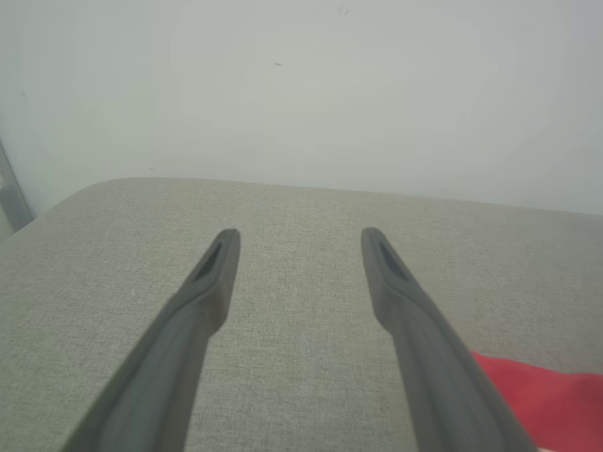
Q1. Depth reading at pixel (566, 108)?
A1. 54.1 centimetres

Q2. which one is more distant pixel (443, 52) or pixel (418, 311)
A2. pixel (443, 52)

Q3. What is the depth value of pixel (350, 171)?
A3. 63.8 centimetres

